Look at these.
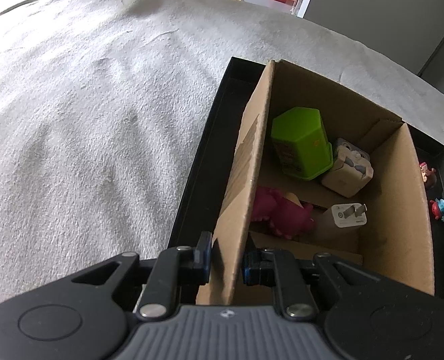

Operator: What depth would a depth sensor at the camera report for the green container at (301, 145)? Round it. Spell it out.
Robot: Twenty-one centimetres
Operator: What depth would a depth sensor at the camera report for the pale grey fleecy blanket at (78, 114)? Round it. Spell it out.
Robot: Twenty-seven centimetres
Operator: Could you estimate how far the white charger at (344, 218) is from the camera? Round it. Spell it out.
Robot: Twenty centimetres
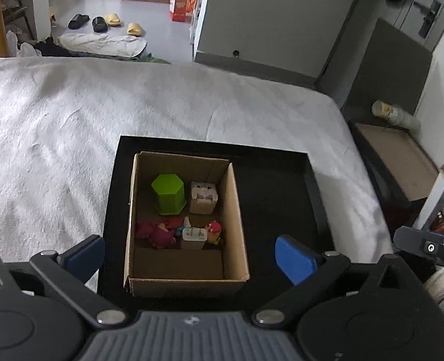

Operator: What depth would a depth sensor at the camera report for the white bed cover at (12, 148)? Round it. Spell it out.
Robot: Forty-eight centimetres
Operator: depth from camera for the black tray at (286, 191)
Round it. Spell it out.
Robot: Fifty-nine centimetres
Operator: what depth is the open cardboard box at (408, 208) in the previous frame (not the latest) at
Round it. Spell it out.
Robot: Eighteen centimetres
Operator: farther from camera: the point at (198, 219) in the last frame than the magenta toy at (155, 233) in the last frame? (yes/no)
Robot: Yes
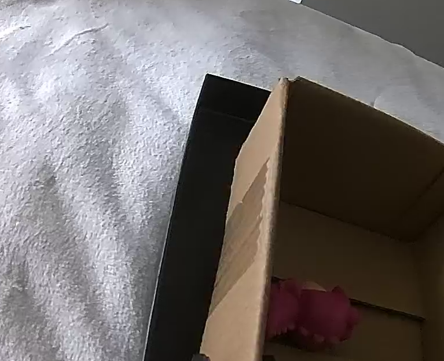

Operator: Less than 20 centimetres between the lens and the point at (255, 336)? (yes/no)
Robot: Yes
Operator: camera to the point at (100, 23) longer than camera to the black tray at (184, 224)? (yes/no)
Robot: Yes
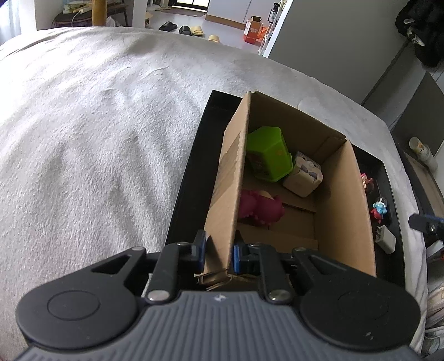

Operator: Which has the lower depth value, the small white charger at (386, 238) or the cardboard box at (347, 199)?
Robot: The cardboard box
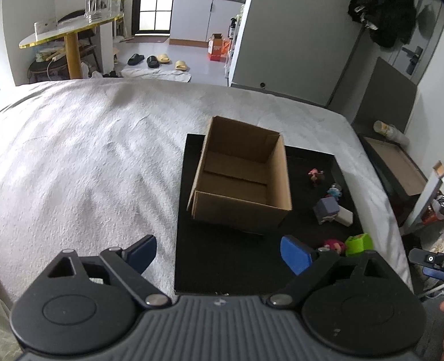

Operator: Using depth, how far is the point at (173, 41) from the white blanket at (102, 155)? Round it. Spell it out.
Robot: Two hundred seventy-seven centimetres
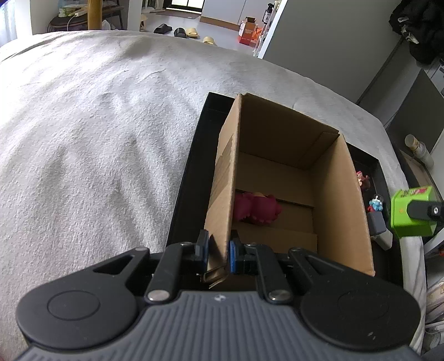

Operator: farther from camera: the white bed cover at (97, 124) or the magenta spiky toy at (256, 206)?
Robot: The white bed cover
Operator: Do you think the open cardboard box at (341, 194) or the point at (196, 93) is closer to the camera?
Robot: The open cardboard box at (341, 194)
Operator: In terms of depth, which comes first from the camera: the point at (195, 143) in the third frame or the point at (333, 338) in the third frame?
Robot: The point at (333, 338) in the third frame
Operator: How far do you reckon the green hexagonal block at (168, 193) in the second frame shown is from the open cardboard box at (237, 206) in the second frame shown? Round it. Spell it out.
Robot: Eleven centimetres
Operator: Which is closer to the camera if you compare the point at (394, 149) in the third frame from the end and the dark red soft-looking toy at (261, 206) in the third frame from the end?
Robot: The dark red soft-looking toy at (261, 206) in the third frame from the end
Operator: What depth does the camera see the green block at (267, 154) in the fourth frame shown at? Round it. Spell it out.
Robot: Twenty-three centimetres
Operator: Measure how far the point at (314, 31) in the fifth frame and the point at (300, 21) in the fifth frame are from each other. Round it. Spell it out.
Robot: Fifteen centimetres
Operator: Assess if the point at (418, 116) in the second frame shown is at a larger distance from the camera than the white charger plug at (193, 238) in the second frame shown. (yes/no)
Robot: Yes
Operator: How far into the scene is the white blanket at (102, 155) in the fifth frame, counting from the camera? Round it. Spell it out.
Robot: Forty-seven centimetres
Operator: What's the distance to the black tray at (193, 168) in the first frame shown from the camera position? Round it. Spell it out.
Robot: Twenty-two centimetres
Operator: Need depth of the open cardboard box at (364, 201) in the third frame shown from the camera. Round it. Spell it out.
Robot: Twenty-eight centimetres
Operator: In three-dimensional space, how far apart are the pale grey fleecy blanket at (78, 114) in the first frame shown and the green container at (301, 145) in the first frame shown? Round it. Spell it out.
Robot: Twenty-seven centimetres
